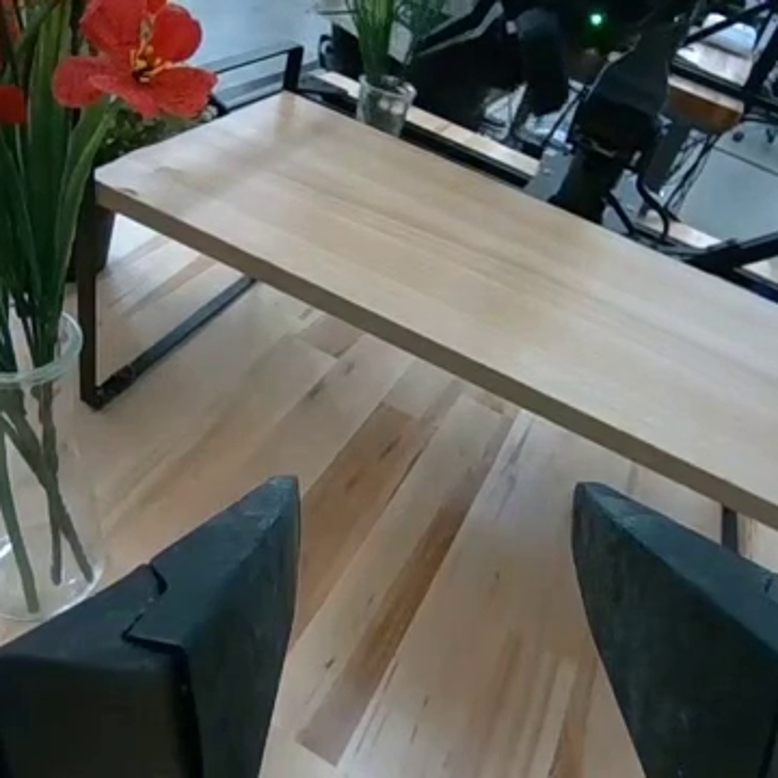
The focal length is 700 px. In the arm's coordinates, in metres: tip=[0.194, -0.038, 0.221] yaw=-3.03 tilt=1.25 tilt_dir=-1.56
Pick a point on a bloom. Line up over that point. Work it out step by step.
Bloom: at (154, 46)
Where the gripper would land: below the image
Error right in the image ≈ -0.074 m
Error up in the image ≈ 0.108 m
Image right, in the arm's axes = (cos(yaw), sin(yaw)) = (cos(-3.03), sin(-3.03)) = (-0.994, -0.111)
Image up, in the arm's axes = (-sin(yaw), cos(yaw)) = (0.111, -0.994)
Move = error right * image right + error up * image up = -0.074 * (-0.994, -0.111) + 0.108 * (0.111, -0.994) = (0.086, -0.099) m
Target = tip + move = (0.194, -0.038) + (0.086, -0.099) = (0.280, -0.137) m
Length of the move = sqrt(0.086^2 + (-0.099)^2) = 0.131 m
Lined up already (within 0.02 m)? 0.131 >= 0.02, so no
